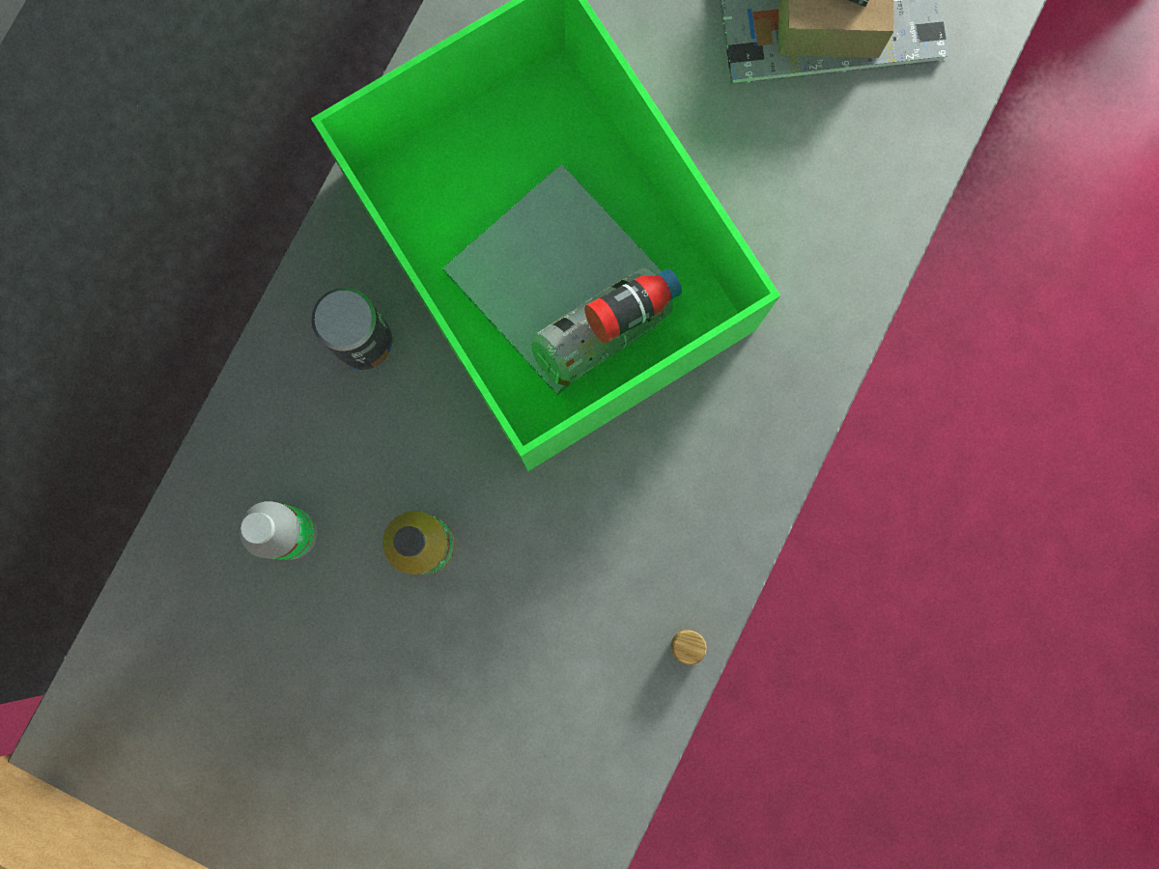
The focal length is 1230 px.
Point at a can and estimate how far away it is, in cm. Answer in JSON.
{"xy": [352, 328], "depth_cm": 125.6}
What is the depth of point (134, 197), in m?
1.270
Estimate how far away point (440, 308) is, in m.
1.380
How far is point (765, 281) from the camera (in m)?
1.214
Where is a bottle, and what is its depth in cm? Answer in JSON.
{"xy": [632, 304], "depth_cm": 123.9}
